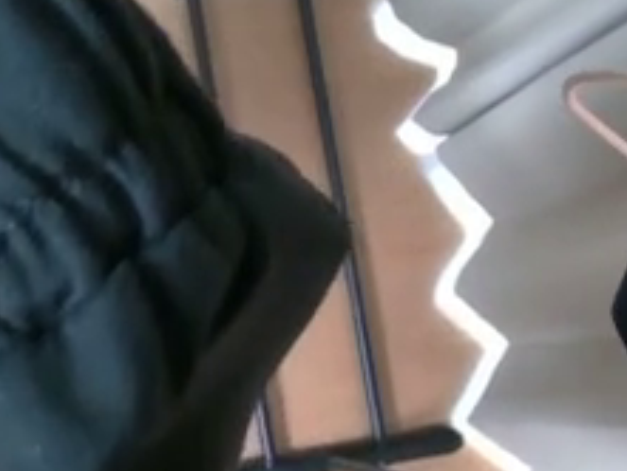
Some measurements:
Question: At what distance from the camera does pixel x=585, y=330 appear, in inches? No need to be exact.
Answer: Estimated at 46 inches.

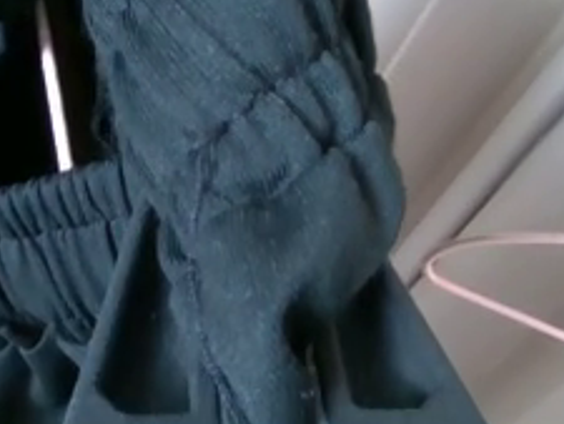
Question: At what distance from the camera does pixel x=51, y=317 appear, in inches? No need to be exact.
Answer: Estimated at 6 inches.

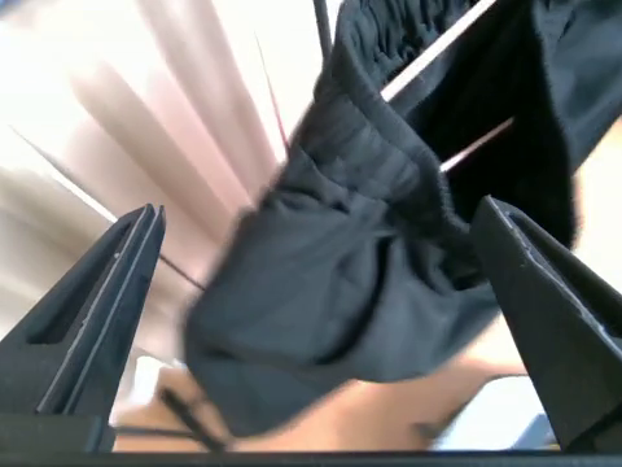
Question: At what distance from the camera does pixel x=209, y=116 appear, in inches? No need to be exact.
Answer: Estimated at 35 inches.

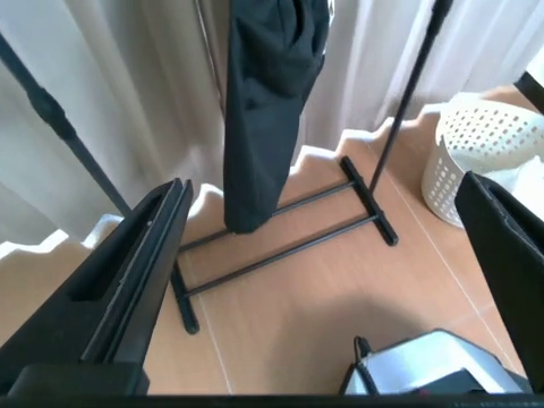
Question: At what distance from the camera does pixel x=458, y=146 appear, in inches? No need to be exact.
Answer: Estimated at 56 inches.

